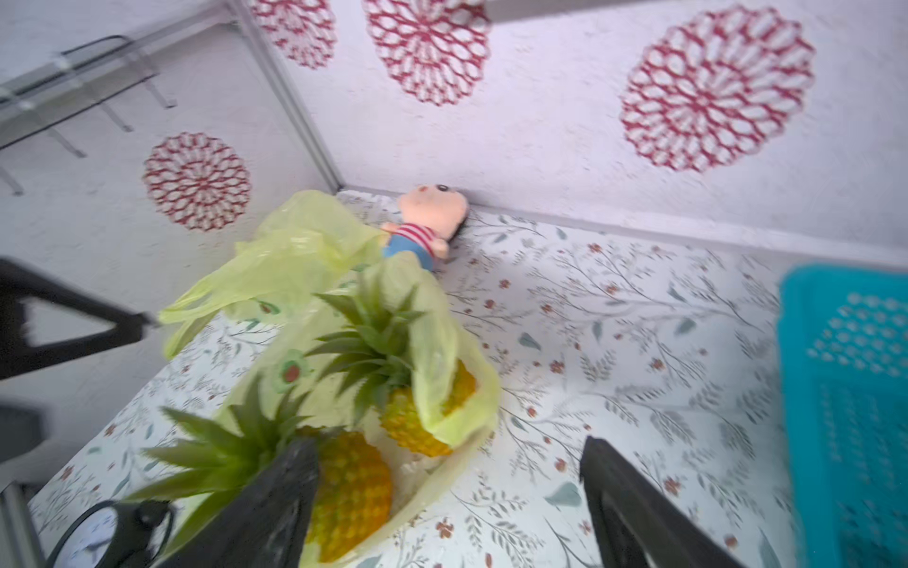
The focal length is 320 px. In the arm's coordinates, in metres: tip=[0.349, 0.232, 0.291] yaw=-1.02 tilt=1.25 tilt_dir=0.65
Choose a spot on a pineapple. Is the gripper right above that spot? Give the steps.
Pineapple: pixel (222, 458)
Going straight down, the gripper lands at: (537, 561)
Error right in the picture ≈ -0.170 m
Error up in the picture ≈ 0.032 m
Picture right, in the arm's axes = (cos(yaw), sin(yaw)) = (cos(-1.02), sin(-1.02)) = (0.523, -0.852)
Picture up, in the arm's axes = (-sin(yaw), cos(yaw)) = (0.852, 0.523)
Move = error right × picture right + error up × picture up = -0.170 × (0.523, -0.852) + 0.032 × (0.852, 0.523) = (-0.062, 0.162) m
New position = tip + move = (0.349, 0.232) + (-0.062, 0.162) = (0.287, 0.394) m
Distance to move = √((-0.062)² + 0.162²) = 0.173 m
Lined up (within 0.02 m)? 0.173 ≥ 0.02, so no
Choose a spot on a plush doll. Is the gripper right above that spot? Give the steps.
Plush doll: pixel (433, 206)
Going straight down, the gripper lands at: (537, 561)
Error right in the picture ≈ -0.080 m
Error up in the picture ≈ 0.400 m
Picture right, in the arm's axes = (cos(yaw), sin(yaw)) = (cos(-1.02), sin(-1.02)) = (0.523, -0.852)
Picture up, in the arm's axes = (-sin(yaw), cos(yaw)) = (0.852, 0.523)
Move = error right × picture right + error up × picture up = -0.080 × (0.523, -0.852) + 0.400 × (0.852, 0.523) = (0.299, 0.277) m
New position = tip + move = (0.349, 0.232) + (0.299, 0.277) = (0.648, 0.509) m
Distance to move = √(0.299² + 0.277²) = 0.408 m
Lined up (within 0.02 m)? 0.408 ≥ 0.02, so no
